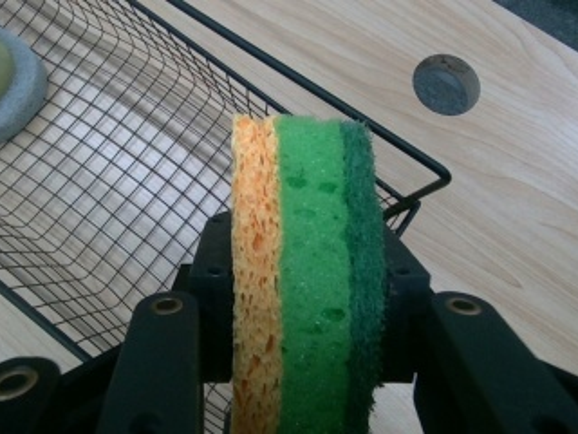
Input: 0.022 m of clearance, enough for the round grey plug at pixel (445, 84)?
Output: No.
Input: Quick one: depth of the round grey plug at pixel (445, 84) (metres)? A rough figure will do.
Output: About 0.30 m.
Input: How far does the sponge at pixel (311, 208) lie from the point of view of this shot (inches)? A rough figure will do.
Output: About 3 in.
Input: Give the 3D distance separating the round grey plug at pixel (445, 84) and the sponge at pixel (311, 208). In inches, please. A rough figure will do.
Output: About 11 in.
